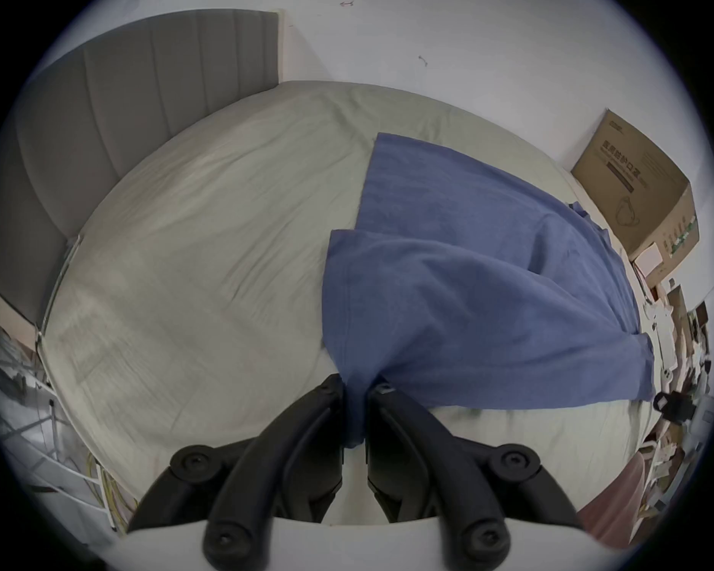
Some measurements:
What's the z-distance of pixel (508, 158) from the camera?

37 cm

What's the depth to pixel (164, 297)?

12 cm

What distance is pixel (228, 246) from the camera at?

15 cm

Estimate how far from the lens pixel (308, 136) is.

27 cm

